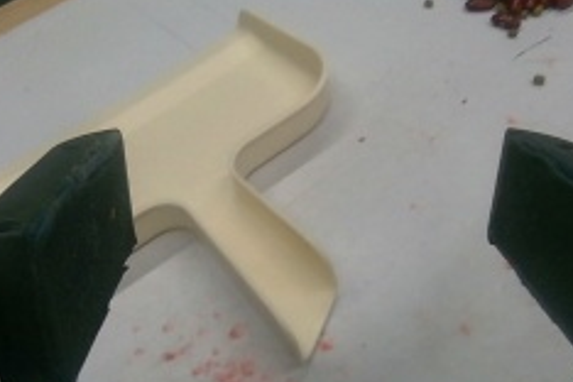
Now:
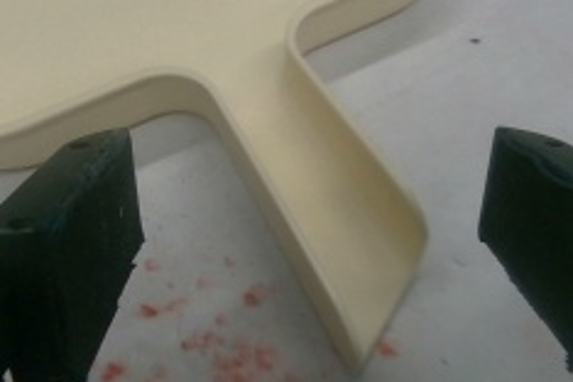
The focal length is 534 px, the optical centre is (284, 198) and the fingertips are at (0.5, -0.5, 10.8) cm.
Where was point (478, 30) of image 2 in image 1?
[363, 132]
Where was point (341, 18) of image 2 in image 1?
[267, 146]
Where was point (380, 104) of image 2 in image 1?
[303, 194]
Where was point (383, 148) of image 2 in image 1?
[304, 222]
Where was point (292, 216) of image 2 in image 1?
[248, 275]
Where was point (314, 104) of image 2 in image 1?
[257, 204]
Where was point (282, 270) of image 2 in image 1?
[251, 312]
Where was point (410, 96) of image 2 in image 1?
[322, 185]
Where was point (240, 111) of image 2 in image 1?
[209, 220]
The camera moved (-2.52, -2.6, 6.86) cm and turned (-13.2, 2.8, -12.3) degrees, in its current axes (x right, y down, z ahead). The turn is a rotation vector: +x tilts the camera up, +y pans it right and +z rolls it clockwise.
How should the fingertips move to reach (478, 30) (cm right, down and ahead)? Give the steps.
Match in image 1: (363, 132)
Lens distortion: small
Without the rotation = (363, 132) rotated by (13.2, -2.8, 12.3) degrees = (366, 20)
Parallax in x = 366 - 478 = -112 px
Pixels from centre = 366 - 284 = 82 px
Depth = (focal length * move right - pixels from centre * move ahead) / parallax = (534 * (-2.52) - 82 * 6.86) / (-112) = (-1345.68 - 562.52) / (-112) = -1908.2 / (-112) = 17.0 cm
Right of the camera = (x - centre x) * depth / focal length = (478 - 284) * 17.0 / 534 = 6.2 cm
Down from the camera = (y - centre y) * depth / focal length = (30 - 198) * 17.0 / 534 = -5.3 cm
From the fingertips = (right, down, depth) - fingertips = (6.2, -5.3, 17.0) - (0.5, -0.5, 10.8) = (5.7, -4.8, 6.2) cm
If I closed now, would that point be between the fingertips? no
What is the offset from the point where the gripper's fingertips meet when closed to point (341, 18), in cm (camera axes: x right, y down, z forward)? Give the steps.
Match in image 1: (267, 146)
Lens distortion: small
Without the rotation = (267, 146) rotated by (13.2, -2.8, 12.3) degrees = (265, 12)
Parallax in x = 265 - 341 = -76 px
Pixels from centre = 265 - 284 = -19 px
Depth = (focal length * move right - pixels from centre * move ahead) / parallax = (534 * (-2.52) - (-19) * 6.86) / (-76) = (-1345.68 - (-130.34)) / (-76) = -1215.34 / (-76) = 16.0 cm
Right of the camera = (x - centre x) * depth / focal length = (341 - 284) * 16.0 / 534 = 1.7 cm
Down from the camera = (y - centre y) * depth / focal length = (18 - 198) * 16.0 / 534 = -5.4 cm
From the fingertips = (right, down, depth) - fingertips = (1.7, -5.4, 16.0) - (0.5, -0.5, 10.8) = (1.2, -4.9, 5.2) cm
If I closed now, would that point be between the fingertips? no
